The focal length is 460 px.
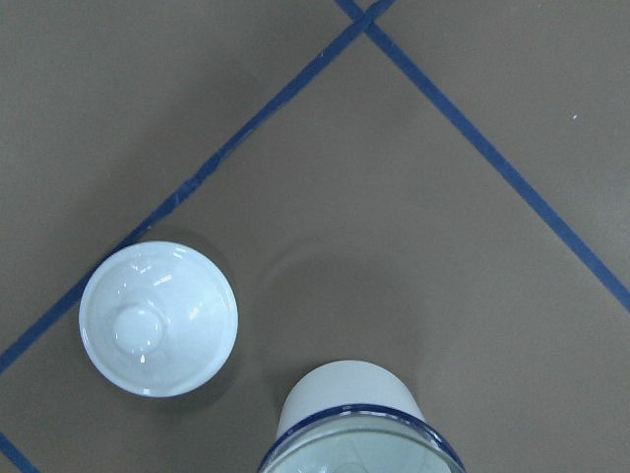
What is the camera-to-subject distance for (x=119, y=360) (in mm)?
296

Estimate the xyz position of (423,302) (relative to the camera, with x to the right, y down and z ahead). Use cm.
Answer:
(7.3, 4.3, 30.7)

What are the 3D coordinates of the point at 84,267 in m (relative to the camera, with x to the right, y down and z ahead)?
(-0.158, 0.020, 0.313)

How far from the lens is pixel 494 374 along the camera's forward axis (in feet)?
1.010

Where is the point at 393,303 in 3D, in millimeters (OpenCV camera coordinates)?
(53, 43, 308)

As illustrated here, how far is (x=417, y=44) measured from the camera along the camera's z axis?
301 mm

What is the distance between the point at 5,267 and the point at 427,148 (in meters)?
0.299

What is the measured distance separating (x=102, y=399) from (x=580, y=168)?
357 millimetres

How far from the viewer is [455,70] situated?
30.1 centimetres

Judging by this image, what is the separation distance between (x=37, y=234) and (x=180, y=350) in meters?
0.130

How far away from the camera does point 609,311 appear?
305 mm

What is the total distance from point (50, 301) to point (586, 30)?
404 millimetres

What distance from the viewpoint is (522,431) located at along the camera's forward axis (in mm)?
309

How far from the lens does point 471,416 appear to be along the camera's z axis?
30.9 centimetres

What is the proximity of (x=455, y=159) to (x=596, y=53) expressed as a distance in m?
0.116

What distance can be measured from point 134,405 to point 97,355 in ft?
0.147

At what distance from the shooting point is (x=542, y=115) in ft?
0.984

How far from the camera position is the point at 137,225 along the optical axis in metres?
0.311
